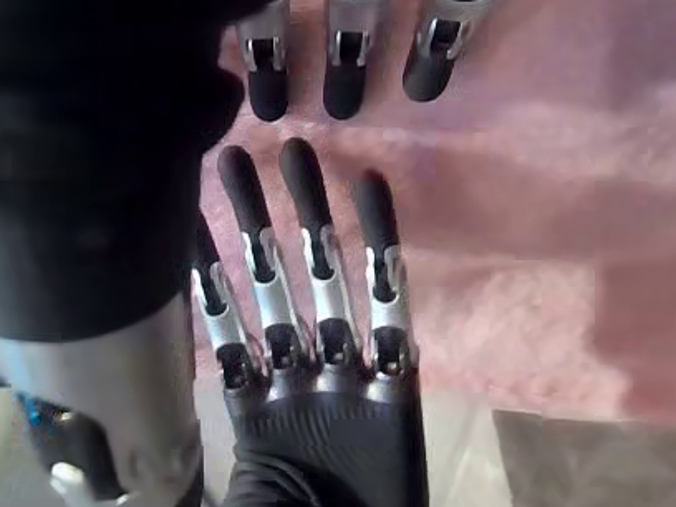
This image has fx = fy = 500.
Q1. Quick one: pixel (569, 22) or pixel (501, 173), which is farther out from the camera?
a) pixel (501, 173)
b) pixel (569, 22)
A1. a) pixel (501, 173)

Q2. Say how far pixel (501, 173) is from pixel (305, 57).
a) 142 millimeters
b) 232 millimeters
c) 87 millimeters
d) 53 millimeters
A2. c) 87 millimeters

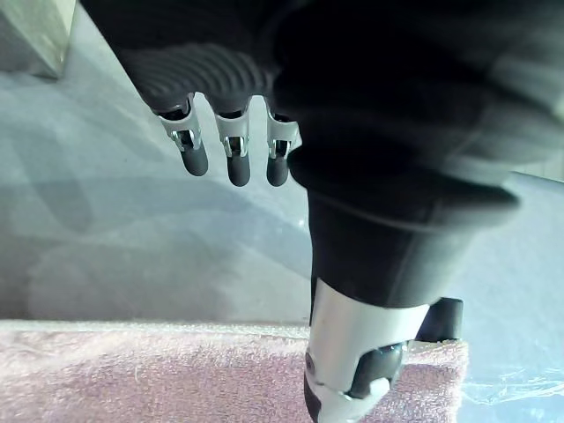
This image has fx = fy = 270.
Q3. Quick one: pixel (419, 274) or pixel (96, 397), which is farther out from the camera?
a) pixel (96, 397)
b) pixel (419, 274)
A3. a) pixel (96, 397)

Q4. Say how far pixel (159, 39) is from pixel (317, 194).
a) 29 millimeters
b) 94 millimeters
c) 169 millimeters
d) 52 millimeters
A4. d) 52 millimeters

